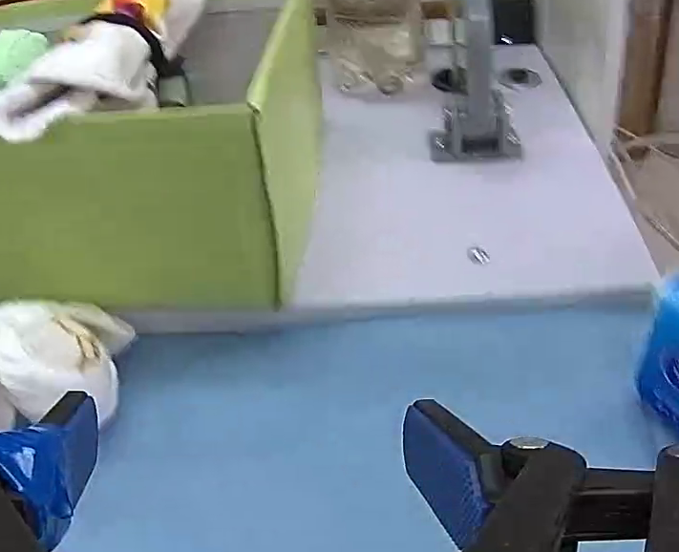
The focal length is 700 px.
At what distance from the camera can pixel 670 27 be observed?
1.556 ft

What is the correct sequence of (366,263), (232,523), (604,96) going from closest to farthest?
(232,523), (366,263), (604,96)

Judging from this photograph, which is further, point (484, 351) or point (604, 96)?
point (604, 96)

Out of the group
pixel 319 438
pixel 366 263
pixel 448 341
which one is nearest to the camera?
pixel 319 438

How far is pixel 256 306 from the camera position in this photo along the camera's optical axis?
27.0 cm

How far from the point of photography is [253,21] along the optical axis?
34.7 centimetres

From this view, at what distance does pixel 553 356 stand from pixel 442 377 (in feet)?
0.143

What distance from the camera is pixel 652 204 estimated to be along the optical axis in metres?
0.461

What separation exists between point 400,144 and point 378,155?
0.014 m

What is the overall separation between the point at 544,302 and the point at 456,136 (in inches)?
3.99

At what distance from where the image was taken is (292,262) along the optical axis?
0.918ft

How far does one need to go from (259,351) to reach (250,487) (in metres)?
0.061

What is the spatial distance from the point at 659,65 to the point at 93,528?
1.614 feet

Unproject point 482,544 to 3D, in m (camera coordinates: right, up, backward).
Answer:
(0.016, -0.028, -0.071)

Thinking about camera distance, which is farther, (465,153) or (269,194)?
(465,153)

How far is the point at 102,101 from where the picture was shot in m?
0.238

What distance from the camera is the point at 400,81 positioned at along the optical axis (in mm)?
402

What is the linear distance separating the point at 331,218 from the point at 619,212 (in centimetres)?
13.2

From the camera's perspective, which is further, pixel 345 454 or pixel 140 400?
pixel 140 400

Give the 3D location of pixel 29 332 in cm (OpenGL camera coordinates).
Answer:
(-10.7, -2.1, -23.0)

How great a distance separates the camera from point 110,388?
9.42 inches

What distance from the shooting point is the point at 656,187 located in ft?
1.550

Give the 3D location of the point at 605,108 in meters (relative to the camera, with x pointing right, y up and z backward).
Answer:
(0.141, 0.085, -0.347)
